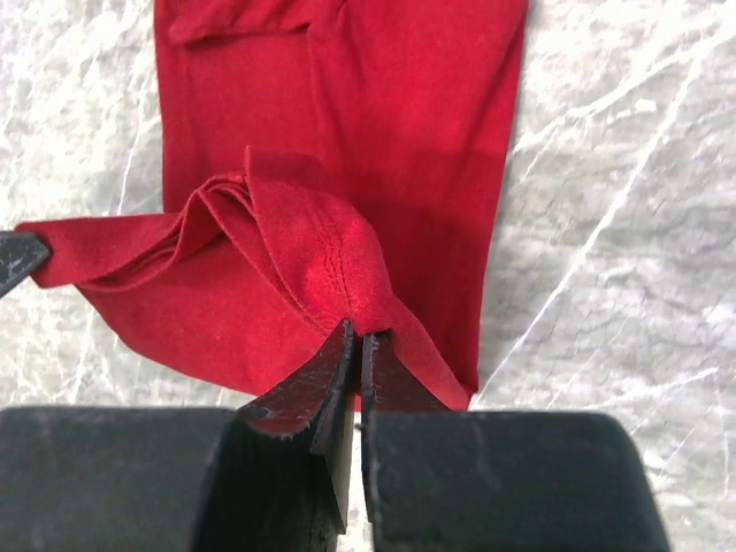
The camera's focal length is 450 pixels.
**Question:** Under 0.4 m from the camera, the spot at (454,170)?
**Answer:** yes

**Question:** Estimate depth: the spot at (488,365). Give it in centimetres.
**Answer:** around 26.2 cm

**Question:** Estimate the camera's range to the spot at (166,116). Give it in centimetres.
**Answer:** around 29.7 cm

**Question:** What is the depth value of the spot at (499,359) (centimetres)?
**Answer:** around 25.9 cm

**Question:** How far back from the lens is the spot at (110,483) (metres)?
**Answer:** around 0.031 m

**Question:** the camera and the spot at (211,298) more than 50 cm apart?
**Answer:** no

